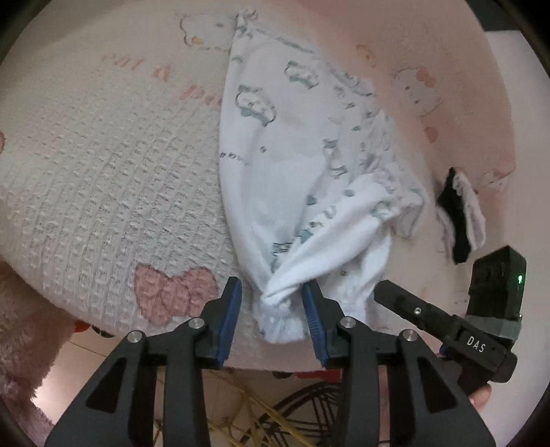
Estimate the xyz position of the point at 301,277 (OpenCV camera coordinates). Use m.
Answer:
(0.015, 0.026, 0.110)

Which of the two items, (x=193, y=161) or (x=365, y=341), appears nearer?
(x=365, y=341)

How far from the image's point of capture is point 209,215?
0.413ft

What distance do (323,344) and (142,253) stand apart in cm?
10.1

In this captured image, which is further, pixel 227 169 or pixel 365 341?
pixel 227 169

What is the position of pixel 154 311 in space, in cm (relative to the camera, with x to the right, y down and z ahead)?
(-6.6, 4.6, 9.8)

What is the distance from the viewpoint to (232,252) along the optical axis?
0.13 metres

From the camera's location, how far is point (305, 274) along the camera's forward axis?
0.365 feet

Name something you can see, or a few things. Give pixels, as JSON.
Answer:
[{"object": "fluffy pink sleeve", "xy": [23, 337]}, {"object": "white garment", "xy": [292, 165]}]

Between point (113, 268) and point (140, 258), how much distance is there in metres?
0.02

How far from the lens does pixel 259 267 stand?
122mm

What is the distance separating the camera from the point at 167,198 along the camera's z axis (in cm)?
11.3

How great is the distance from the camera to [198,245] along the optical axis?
119mm

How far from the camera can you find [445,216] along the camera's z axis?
331mm

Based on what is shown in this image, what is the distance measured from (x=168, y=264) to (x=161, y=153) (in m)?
0.07

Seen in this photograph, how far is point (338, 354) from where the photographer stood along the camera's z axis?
61 mm

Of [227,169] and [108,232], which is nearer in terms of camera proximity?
[108,232]

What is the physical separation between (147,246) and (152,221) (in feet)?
0.05
